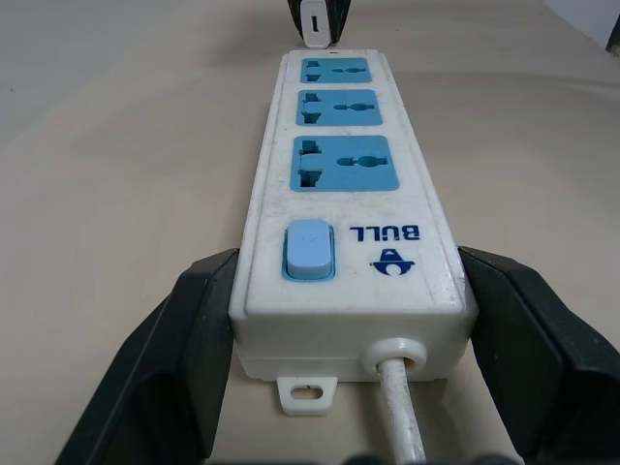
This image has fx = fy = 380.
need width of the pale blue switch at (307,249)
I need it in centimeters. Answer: 1.2 cm
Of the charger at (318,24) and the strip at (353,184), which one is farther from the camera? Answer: the charger
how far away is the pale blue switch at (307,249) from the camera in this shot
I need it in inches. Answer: 3.4 in
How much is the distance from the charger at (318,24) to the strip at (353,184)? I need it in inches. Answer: 5.6 in
